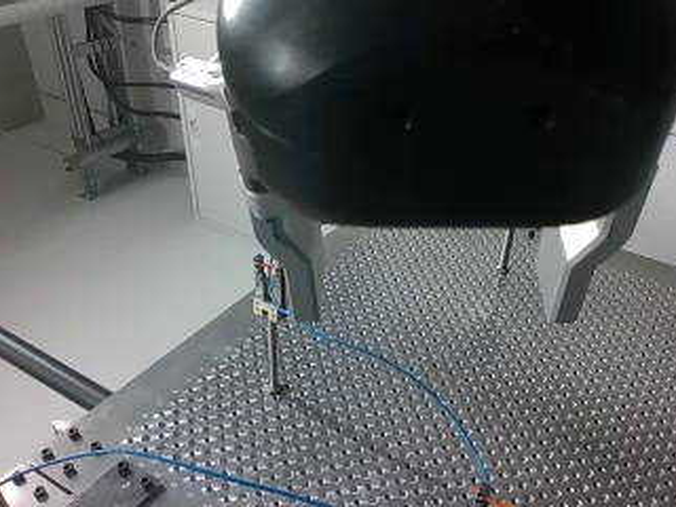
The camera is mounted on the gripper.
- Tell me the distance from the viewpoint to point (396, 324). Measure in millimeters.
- 787 millimeters
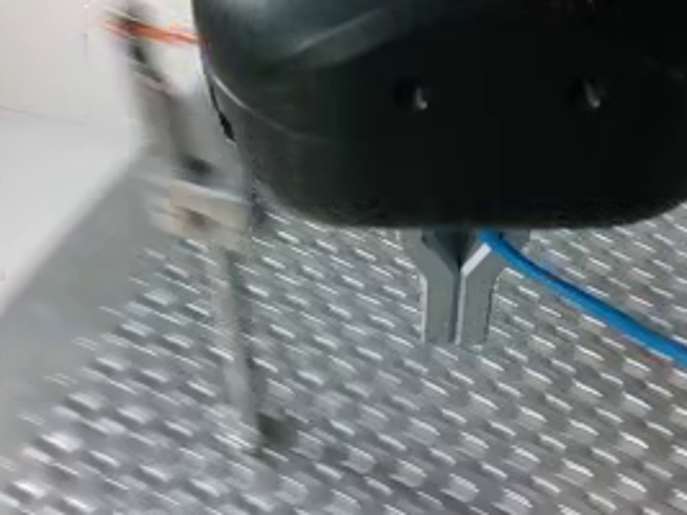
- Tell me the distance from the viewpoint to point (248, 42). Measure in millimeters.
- 82 millimeters
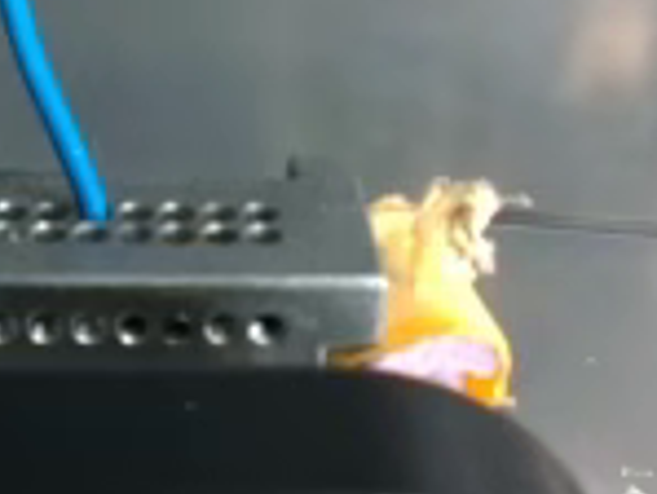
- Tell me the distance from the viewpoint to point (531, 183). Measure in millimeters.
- 274 millimeters
